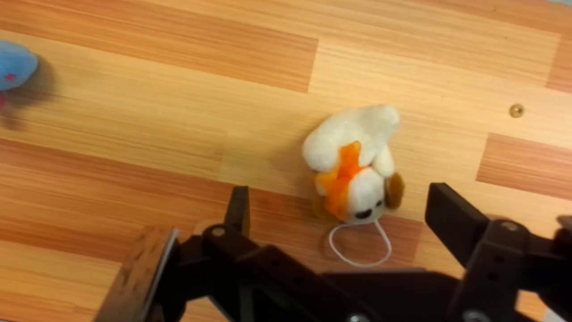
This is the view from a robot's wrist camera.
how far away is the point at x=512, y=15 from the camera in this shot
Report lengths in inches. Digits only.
7.6
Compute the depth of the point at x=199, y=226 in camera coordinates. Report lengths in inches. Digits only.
8.0
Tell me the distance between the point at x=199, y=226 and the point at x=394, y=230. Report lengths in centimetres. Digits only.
12.3
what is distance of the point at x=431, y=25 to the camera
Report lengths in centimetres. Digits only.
19.2
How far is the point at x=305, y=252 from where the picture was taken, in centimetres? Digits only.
21.0
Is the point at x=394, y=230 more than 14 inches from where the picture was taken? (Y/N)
N
